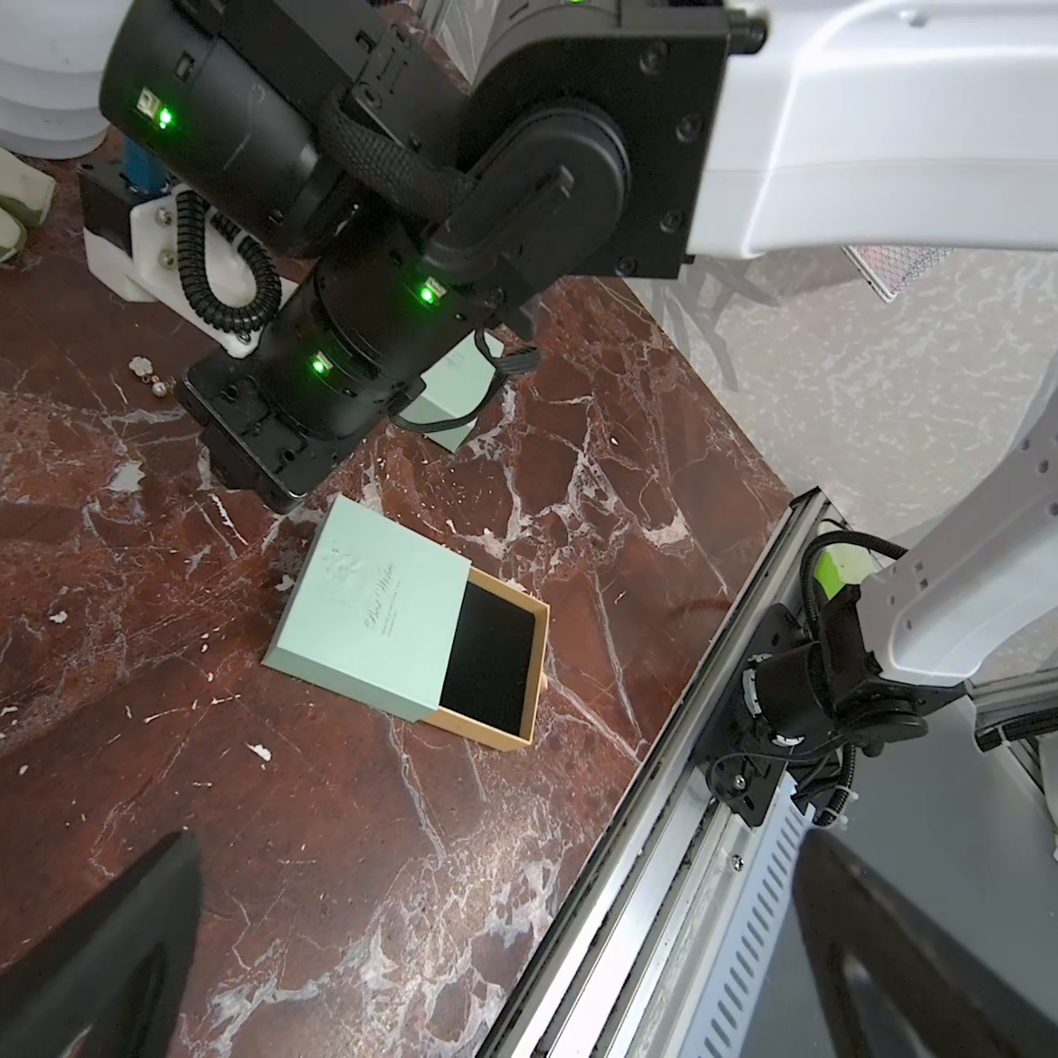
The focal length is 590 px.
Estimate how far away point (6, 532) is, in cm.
28.9
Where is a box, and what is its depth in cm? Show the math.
Pixel: (404, 629)
Edges: (298, 578), (540, 681)
Span in pixels = sqrt((540 - 298)**2 + (681 - 578)**2) = 263 px
True span ~ 16.3 cm
Distance = focal length * true span / span in pixels = 590 * 16.3 / 263 = 36.6 cm
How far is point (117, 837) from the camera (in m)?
0.264
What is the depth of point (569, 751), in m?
0.398
